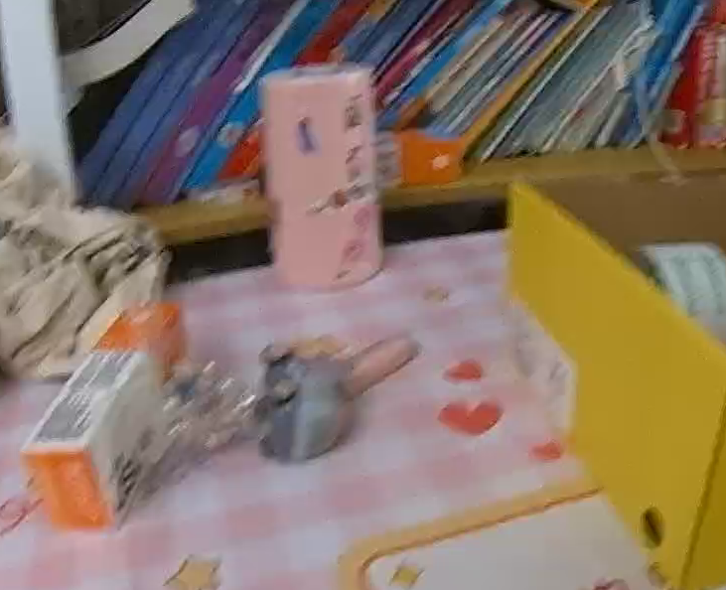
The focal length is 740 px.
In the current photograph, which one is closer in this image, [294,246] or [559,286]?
[559,286]

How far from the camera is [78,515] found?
1.150 feet

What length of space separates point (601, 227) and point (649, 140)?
418 mm

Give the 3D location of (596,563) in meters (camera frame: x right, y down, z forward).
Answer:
(0.103, 0.119, 0.304)

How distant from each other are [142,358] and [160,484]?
0.069 metres

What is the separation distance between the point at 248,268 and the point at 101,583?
1.151 feet

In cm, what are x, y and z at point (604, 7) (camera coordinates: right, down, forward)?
(23.2, -30.7, 70.5)

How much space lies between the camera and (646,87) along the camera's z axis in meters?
0.756

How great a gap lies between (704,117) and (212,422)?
0.668 meters

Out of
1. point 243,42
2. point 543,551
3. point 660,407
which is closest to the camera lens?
point 660,407

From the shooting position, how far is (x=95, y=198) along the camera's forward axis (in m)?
0.667

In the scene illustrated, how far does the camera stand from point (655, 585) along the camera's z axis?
288 millimetres

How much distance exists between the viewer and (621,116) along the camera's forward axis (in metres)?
0.765

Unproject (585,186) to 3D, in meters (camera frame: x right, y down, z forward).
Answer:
(0.128, -0.067, 0.423)

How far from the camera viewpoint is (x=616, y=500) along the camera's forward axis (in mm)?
330

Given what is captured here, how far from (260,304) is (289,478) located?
0.214 metres

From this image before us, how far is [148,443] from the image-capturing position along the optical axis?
385 mm

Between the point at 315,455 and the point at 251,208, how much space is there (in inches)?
12.50

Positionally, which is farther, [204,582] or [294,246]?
[294,246]

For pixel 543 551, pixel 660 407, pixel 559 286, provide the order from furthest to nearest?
pixel 559 286
pixel 543 551
pixel 660 407

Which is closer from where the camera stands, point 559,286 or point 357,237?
point 559,286

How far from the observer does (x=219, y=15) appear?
24.92 inches

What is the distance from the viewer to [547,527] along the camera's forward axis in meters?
0.329
